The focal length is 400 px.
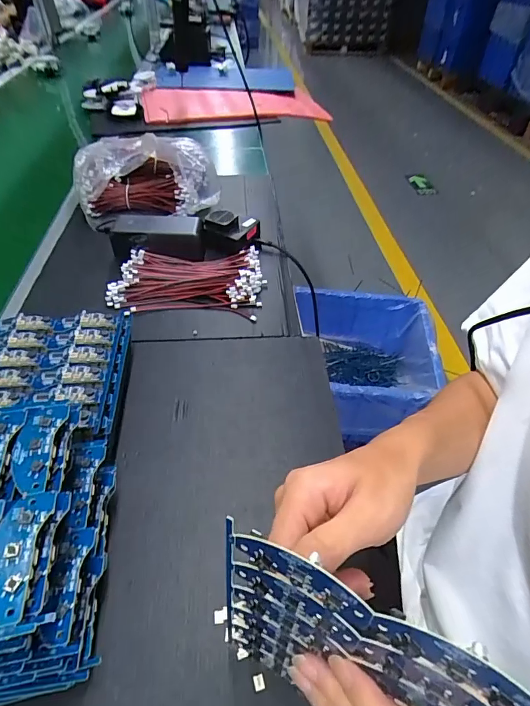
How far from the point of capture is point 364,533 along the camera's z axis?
0.208 metres

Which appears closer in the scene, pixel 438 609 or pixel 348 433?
pixel 438 609

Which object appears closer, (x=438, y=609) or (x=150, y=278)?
(x=438, y=609)

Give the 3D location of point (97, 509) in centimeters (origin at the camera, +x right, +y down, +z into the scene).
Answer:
(-13.0, 12.1, 31.3)

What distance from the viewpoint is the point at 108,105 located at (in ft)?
3.460

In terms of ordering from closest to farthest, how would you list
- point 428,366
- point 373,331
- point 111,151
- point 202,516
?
1. point 202,516
2. point 111,151
3. point 428,366
4. point 373,331

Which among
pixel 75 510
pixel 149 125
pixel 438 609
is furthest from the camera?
pixel 149 125

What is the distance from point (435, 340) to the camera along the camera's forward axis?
118.2cm

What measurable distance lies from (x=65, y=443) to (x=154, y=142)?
1.795ft

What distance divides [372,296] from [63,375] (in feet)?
3.600

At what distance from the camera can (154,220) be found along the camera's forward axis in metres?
0.587

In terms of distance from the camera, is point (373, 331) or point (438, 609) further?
point (373, 331)

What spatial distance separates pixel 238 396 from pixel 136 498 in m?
0.147

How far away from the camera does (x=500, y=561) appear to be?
14.02 inches

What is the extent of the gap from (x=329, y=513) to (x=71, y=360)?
0.291 m

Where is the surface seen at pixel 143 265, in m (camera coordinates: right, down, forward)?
(-0.166, -0.121, 0.553)

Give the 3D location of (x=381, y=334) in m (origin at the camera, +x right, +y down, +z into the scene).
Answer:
(0.391, -0.064, 1.355)

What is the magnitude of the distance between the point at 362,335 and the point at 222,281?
3.025ft

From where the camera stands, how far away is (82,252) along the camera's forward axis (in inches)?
23.84

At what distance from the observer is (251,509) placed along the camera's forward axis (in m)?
0.358

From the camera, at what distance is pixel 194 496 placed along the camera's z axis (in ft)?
1.179

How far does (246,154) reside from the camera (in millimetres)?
944

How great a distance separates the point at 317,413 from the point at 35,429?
0.268m
